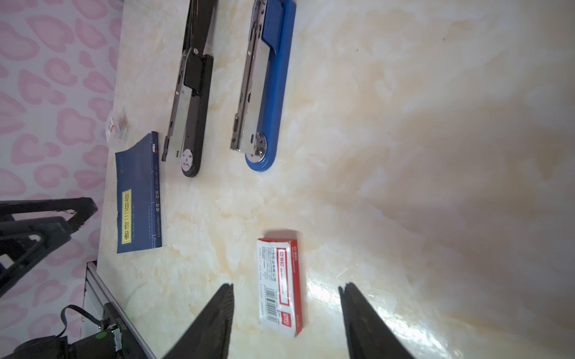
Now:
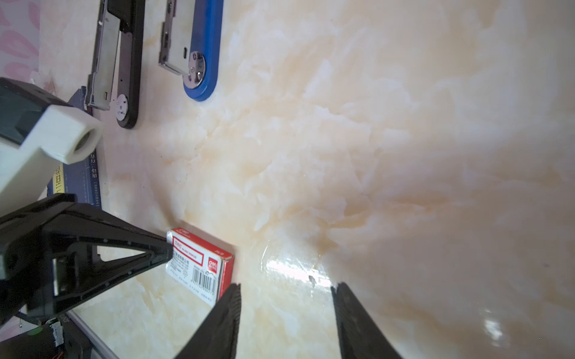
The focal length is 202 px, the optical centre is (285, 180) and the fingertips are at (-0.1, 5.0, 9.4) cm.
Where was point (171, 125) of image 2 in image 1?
[230, 184]
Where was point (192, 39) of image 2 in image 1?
[257, 123]
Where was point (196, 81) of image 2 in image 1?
[258, 156]
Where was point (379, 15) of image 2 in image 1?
[436, 140]
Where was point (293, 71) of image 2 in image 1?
[349, 169]
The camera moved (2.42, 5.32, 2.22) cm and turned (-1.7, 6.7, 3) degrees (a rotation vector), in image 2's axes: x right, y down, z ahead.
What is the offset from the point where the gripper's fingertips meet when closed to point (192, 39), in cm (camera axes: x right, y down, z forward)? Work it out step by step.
In image 1: (257, 123)
Lens distortion: small
Corrected for the turn = (257, 123) rotated by (1.7, -6.7, -3) degrees = (229, 117)
Shift in y = 117 - 39 = 78 px
Pixels from centre = 117 - 180 = -63 px
Depth = (focal length * move down - pixels from centre * move ahead) / shift = (202 * 5.32 - (-63) * 2.22) / 78 = (1074.64 - (-139.86)) / 78 = 1214.5 / 78 = 15.6 cm
Right of the camera: about -7.2 cm
Down from the camera: about -10.3 cm
From the fingertips = (right, down, depth) - fingertips = (-7.2, -10.3, 15.6) - (-0.1, 5.0, 9.4) = (-7.1, -15.3, 6.2) cm
Would the fingertips close on that exact spot? no
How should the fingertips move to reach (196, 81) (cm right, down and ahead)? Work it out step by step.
In image 1: (258, 156)
Lens distortion: small
Corrected for the turn = (258, 156) rotated by (1.7, -6.7, -3) degrees = (232, 151)
Shift in y = 151 - 81 = 70 px
Pixels from centre = 151 - 180 = -29 px
Depth = (focal length * move down - pixels from centre * move ahead) / shift = (202 * 5.32 - (-29) * 2.22) / 70 = (1074.64 - (-64.38)) / 70 = 1139.02 / 70 = 16.3 cm
Right of the camera: about -7.2 cm
Down from the camera: about -7.5 cm
From the fingertips = (right, down, depth) - fingertips = (-7.2, -7.5, 16.3) - (-0.1, 5.0, 9.4) = (-7.1, -12.5, 6.9) cm
Would the fingertips close on that exact spot? no
